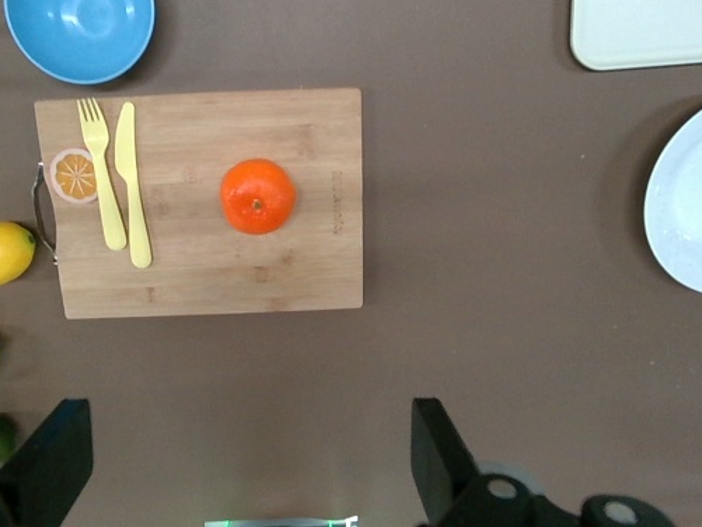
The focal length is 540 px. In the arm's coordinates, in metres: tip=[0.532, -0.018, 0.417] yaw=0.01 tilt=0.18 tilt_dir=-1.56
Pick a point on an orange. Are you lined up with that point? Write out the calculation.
Orange: pixel (259, 192)
Going straight down, the gripper lands at: (276, 166)
Gap right in the picture: about -0.016 m
Gap up in the picture: about -0.020 m
Picture right, in the arm's axes = (cos(yaw), sin(yaw)) = (cos(0.01), sin(0.01)) = (1.000, 0.010)
Picture up, in the arm's axes = (-sin(yaw), cos(yaw)) = (-0.010, 1.000)
Move = gap right * picture right + gap up * picture up = -0.016 * (1.000, 0.010) + (-0.020) * (-0.010, 1.000) = (-0.016, -0.020) m
Target = tip + move = (0.532, -0.018) + (-0.016, -0.020) = (0.516, -0.038) m
Length of the move = sqrt((-0.016)^2 + (-0.020)^2) = 0.026 m
Lined up (within 0.02 m)? 0.026 >= 0.02, so no
